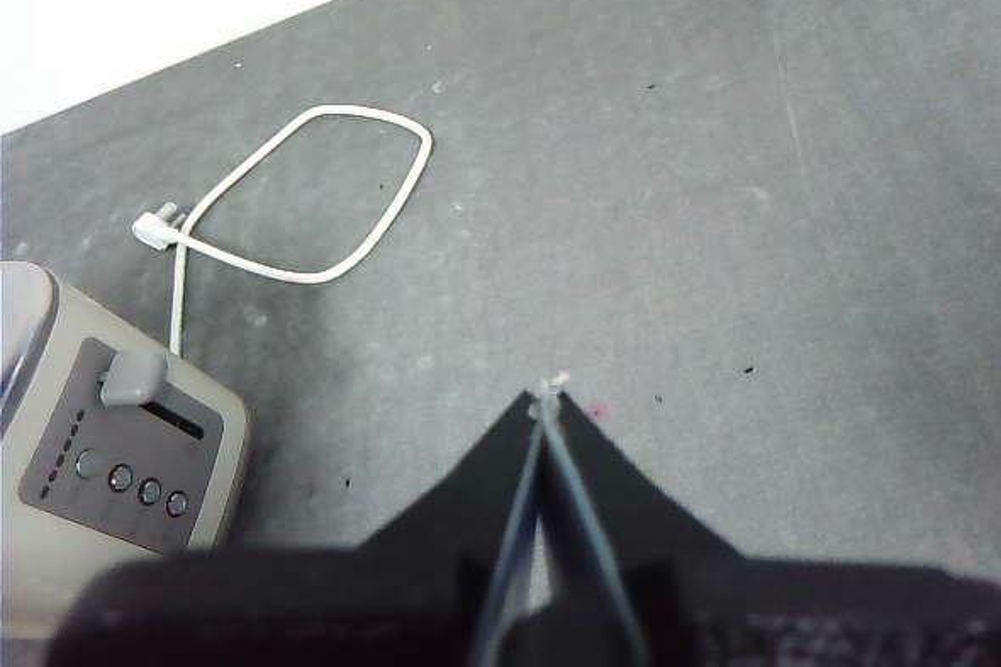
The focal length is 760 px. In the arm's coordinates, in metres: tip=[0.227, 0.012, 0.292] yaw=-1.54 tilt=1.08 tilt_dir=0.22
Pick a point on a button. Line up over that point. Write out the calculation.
Button: pixel (121, 477)
Where the gripper would land: below the picture
Offset right in the picture ≈ -0.280 m
Offset up in the picture ≈ 0.086 m
Picture right, in the arm's axes = (cos(yaw), sin(yaw)) = (cos(-1.54), sin(-1.54)) = (0.031, -1.000)
Picture up, in the arm's axes = (-sin(yaw), cos(yaw)) = (1.000, 0.031)
Move = offset right × picture right + offset up × picture up = -0.280 × (0.031, -1.000) + 0.086 × (1.000, 0.031) = (0.077, 0.283) m
Goal = tip + move = (0.227, 0.012) + (0.077, 0.283) = (0.304, 0.295) m
Length of the move = √(0.077² + 0.283²) = 0.293 m
Lined up before moving (within 0.02 m)? 0.293 ≥ 0.02, so no
